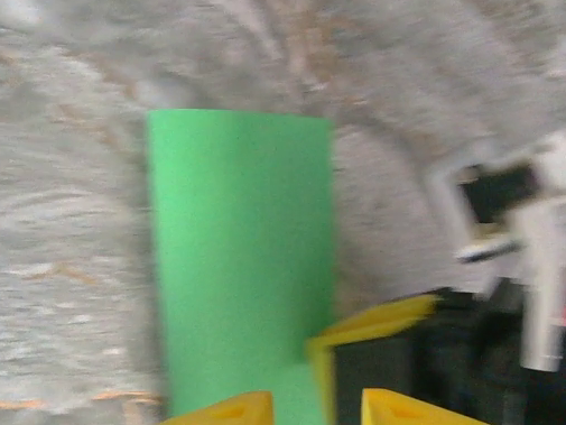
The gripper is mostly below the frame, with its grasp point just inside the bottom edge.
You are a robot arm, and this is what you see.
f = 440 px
* **the green paper sheet seen at (242,208) in-plane gripper correction:** Left by 3 centimeters / up by 1 centimeter.
* **the green paper sheet seen at (242,208) ahead of fingertips along the gripper's axis:** 11 centimeters.
